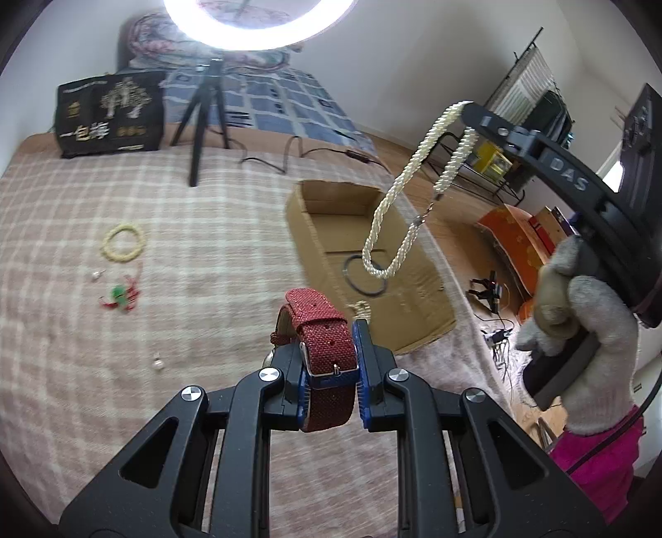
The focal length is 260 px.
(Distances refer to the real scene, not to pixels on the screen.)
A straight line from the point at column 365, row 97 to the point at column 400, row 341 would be 1723 millimeters long.
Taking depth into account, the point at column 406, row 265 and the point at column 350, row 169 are 285 millimeters apart.
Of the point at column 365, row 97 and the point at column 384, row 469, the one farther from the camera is the point at column 365, row 97.
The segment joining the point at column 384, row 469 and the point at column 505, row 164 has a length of 2402 millimeters.
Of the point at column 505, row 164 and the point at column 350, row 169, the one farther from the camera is the point at column 505, row 164.
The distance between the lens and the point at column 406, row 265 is 388 millimeters.
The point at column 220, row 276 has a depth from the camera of 276 millimeters.
